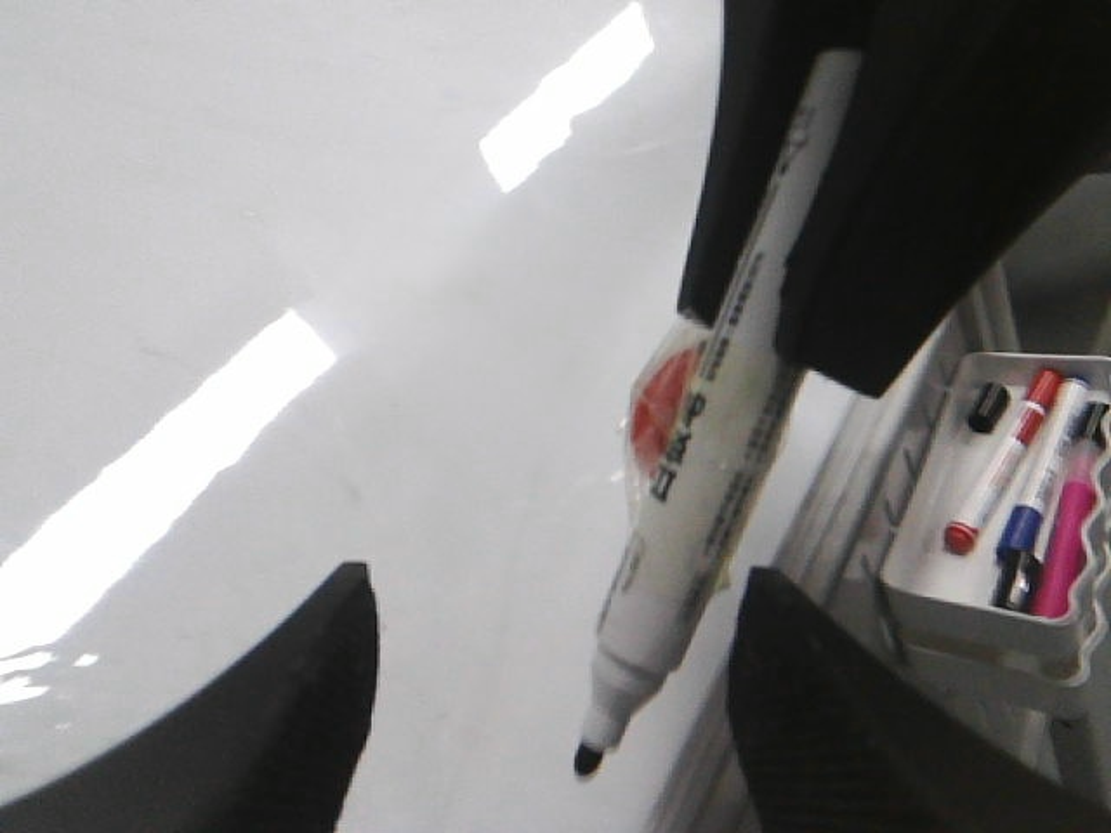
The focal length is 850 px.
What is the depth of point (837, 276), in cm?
11.8
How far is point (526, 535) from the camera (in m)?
0.250
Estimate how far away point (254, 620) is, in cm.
21.8
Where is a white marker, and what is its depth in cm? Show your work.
Position in the image: (723, 443)
Edge pixels: (685, 400), (779, 437)
Size in pixels = sqrt((779 - 685)^2 + (437 - 400)^2) = 101 px
True size ≈ 1.5 cm
Depth = focal length * true size / size in pixels = 850 * 1.5 / 101 = 12.6 cm
